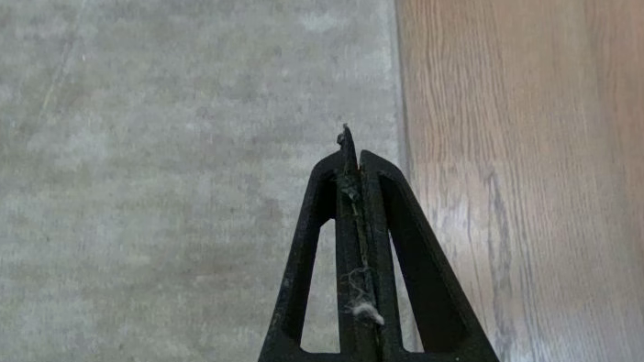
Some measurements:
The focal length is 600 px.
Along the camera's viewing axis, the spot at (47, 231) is 0.71 metres out.
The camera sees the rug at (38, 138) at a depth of 0.75 metres.
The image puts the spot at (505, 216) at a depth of 0.73 metres.
